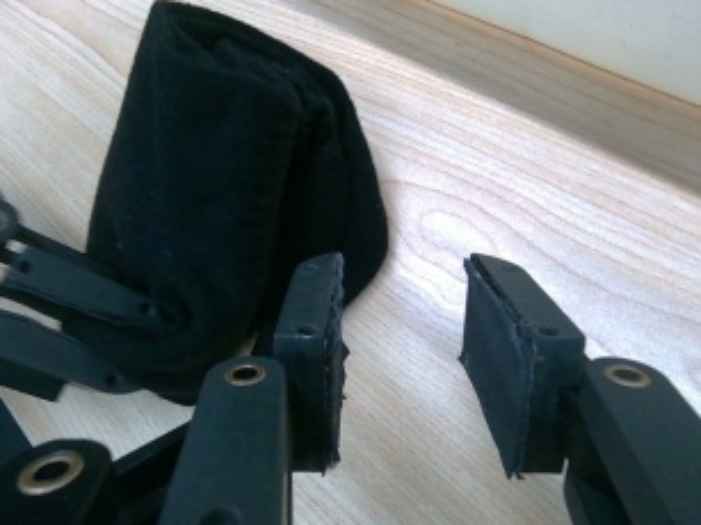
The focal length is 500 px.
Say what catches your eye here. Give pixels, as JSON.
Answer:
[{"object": "cloth", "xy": [231, 183]}]

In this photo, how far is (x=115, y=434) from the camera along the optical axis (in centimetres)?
15.0

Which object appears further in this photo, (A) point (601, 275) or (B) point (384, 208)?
(B) point (384, 208)

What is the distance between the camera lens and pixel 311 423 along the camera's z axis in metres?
0.069

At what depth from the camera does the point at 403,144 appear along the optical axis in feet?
0.526

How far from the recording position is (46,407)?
161mm

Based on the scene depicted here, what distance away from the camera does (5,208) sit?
0.366 ft

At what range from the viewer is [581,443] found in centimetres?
6.6

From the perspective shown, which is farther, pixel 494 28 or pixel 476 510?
pixel 494 28

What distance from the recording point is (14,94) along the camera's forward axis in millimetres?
232

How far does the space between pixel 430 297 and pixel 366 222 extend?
0.092 feet

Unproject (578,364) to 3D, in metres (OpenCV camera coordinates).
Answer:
(0.032, 0.014, 0.068)

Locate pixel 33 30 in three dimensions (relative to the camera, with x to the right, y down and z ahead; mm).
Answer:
(-158, -115, 249)

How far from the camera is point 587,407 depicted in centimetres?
6.3

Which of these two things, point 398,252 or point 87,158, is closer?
point 398,252

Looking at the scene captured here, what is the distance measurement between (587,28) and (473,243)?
0.221 ft

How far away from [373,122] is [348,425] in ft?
0.320

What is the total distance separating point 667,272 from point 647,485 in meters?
0.093
